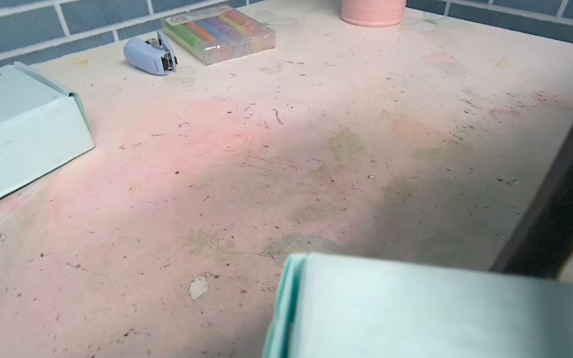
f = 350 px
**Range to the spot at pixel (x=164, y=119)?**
0.333 m

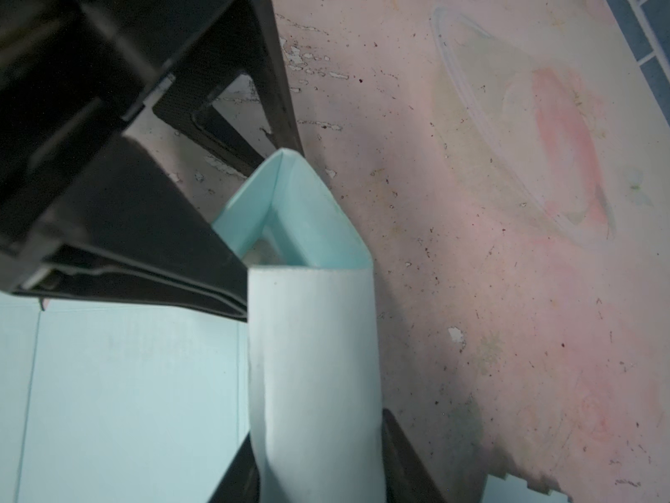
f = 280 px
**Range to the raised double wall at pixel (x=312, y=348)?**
0.078 m

